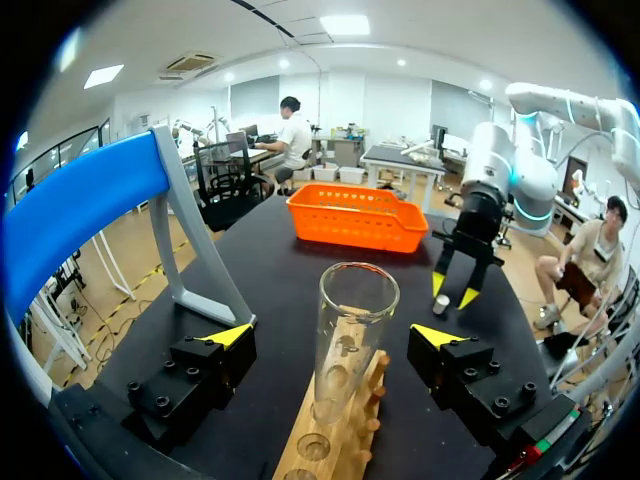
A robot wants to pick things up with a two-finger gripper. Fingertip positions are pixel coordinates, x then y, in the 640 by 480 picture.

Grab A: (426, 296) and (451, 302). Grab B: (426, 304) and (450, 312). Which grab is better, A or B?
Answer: B

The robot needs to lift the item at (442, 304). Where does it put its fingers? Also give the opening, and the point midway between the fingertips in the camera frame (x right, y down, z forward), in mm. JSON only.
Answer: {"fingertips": [[427, 302], [449, 314]], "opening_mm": 42, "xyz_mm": [172, 93, 297]}

